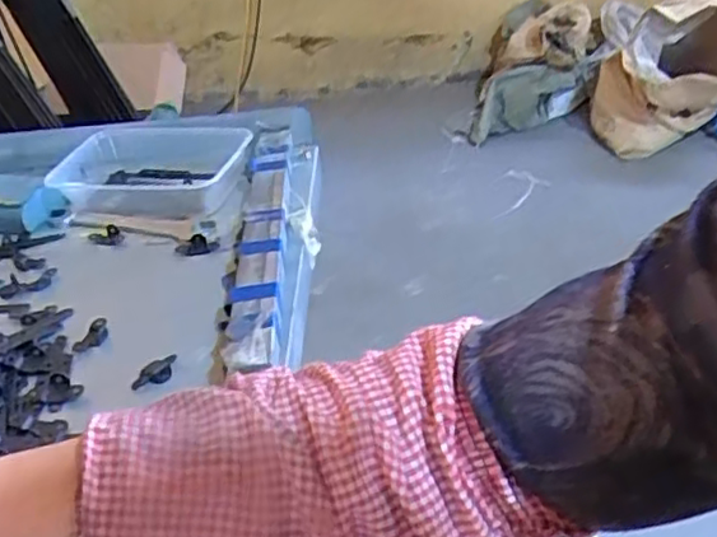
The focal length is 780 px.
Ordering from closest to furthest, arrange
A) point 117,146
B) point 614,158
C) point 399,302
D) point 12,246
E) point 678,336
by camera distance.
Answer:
point 678,336 → point 12,246 → point 117,146 → point 399,302 → point 614,158

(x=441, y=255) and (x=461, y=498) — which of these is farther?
(x=441, y=255)

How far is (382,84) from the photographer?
2870 mm

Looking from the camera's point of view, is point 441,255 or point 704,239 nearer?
point 704,239

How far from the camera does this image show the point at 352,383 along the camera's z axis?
364 mm

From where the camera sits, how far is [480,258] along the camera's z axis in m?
2.051

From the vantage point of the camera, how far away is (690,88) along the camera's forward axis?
2299mm

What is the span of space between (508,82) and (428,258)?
84.1 cm

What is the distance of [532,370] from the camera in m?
0.324

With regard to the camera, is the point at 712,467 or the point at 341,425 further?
the point at 341,425

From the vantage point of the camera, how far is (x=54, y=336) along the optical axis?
1.698 feet

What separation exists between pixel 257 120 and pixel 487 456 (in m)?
0.465

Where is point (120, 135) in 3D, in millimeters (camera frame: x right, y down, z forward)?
(-224, -125, 726)

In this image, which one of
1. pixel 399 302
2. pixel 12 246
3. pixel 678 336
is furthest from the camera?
pixel 399 302

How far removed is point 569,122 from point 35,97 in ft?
5.498

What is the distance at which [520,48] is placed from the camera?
256.2cm

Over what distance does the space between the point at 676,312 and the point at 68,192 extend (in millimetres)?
534

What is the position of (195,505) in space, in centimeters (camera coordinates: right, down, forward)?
(-6.7, 9.8, 31.9)

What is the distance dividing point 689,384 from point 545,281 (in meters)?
1.836

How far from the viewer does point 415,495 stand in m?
0.340

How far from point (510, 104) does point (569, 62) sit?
241 millimetres

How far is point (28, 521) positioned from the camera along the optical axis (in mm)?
311

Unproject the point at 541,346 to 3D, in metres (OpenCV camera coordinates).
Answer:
(0.076, 0.033, 0.326)
